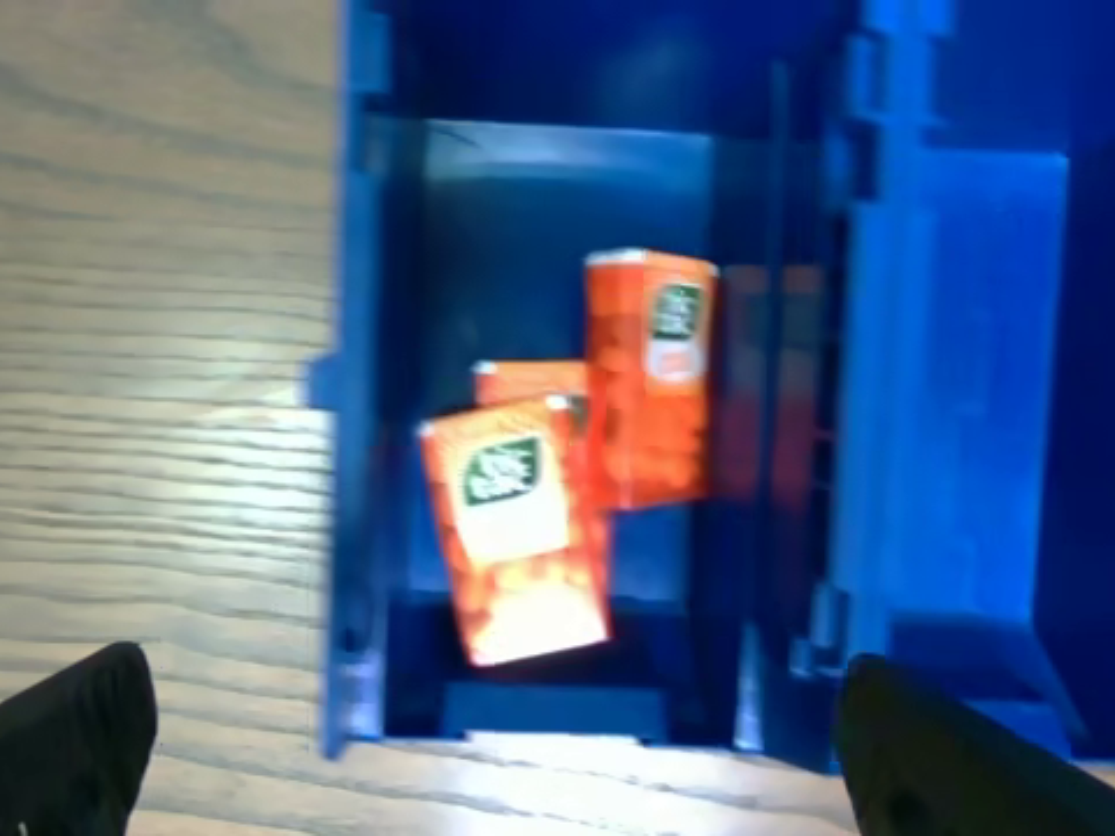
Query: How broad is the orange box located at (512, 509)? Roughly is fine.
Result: Maybe 4 centimeters.
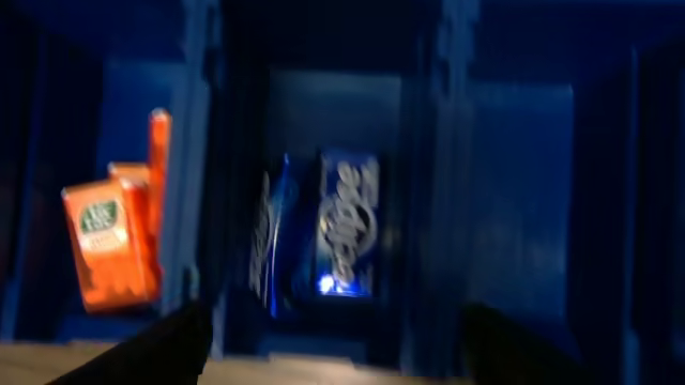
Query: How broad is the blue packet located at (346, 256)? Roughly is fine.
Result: Maybe 3 centimeters.
